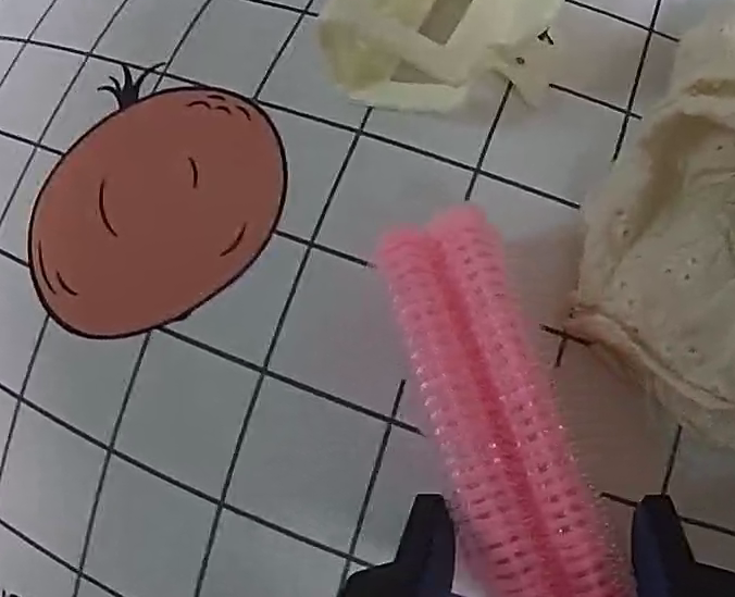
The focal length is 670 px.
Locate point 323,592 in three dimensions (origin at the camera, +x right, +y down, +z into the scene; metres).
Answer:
(-0.011, 0.059, 0.128)

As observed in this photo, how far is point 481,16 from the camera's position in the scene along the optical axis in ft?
0.436

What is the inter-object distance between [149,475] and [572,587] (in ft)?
0.300

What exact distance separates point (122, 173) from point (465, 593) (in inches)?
5.01

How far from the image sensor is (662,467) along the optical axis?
0.126m

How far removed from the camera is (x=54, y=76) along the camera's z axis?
174 mm

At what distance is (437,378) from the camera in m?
0.120

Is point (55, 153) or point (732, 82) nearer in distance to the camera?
point (732, 82)

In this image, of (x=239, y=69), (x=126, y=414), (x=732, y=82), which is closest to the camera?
(x=732, y=82)

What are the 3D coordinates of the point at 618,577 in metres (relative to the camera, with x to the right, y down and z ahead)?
(0.044, 0.051, 0.107)

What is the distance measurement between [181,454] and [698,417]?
109 millimetres

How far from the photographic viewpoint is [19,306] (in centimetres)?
15.4

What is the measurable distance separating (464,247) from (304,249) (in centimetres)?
4.0

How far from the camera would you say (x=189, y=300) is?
0.149 meters

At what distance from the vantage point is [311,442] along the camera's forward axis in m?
0.137

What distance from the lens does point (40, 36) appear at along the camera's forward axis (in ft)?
0.590

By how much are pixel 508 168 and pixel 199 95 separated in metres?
0.081

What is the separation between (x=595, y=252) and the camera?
0.433ft

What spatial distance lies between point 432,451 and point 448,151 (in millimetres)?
68

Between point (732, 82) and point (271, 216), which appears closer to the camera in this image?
point (732, 82)

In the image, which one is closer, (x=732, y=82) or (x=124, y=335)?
(x=732, y=82)

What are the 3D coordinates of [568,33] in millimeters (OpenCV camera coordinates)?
(49, -70, 158)

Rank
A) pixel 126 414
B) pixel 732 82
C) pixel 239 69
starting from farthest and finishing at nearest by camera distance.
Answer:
pixel 239 69
pixel 126 414
pixel 732 82
